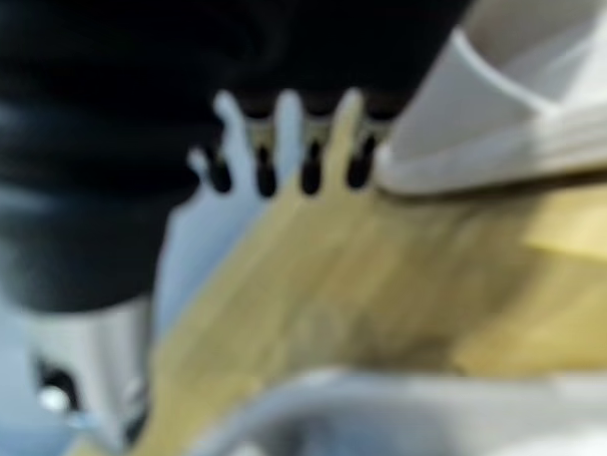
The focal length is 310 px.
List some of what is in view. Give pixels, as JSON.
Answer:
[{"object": "grey slipper", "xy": [390, 424]}, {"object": "wooden shelf", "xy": [370, 283]}, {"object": "beige slipper", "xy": [510, 123]}]

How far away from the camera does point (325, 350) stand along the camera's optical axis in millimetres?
221

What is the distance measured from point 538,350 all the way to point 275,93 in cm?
15.8

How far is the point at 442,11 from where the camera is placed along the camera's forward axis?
0.224ft

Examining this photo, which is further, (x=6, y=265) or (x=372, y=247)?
(x=372, y=247)

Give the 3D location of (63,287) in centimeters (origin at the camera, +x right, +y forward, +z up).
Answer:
(-5.6, 7.1, -1.4)

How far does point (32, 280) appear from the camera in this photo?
0.222 feet

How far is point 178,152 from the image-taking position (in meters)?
0.064

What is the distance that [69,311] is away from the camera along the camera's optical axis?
76mm

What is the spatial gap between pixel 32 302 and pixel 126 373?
6.7cm

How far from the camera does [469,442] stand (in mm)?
122

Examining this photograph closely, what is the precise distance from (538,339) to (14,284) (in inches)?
7.68

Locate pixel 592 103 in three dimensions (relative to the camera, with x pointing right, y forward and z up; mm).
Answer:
(149, 170, 64)

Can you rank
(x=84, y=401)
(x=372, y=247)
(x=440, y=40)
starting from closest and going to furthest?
(x=440, y=40)
(x=84, y=401)
(x=372, y=247)

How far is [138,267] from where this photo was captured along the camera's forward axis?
0.076 meters

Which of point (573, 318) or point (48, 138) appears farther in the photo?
point (573, 318)

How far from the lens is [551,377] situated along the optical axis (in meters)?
0.134

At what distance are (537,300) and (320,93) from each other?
15.3cm
